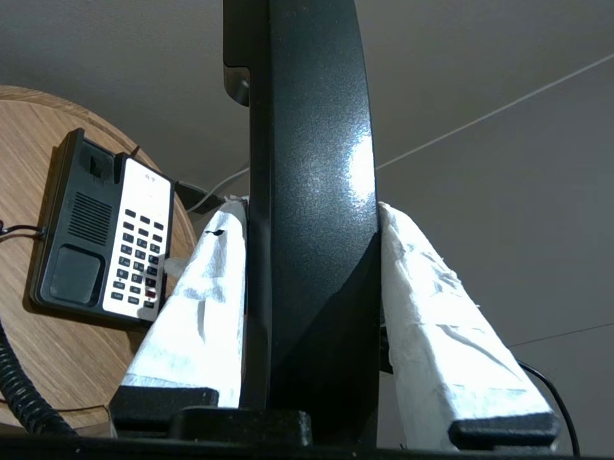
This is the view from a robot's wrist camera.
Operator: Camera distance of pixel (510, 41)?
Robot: I'd say 0.797 metres.
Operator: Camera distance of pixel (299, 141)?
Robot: I'd say 0.108 metres.
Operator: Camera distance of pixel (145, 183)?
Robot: I'd say 0.521 metres.
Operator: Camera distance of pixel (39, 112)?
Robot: I'd say 0.481 metres.
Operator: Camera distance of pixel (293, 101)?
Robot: I'd say 0.110 metres.
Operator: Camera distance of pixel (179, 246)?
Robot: I'd say 0.605 metres.
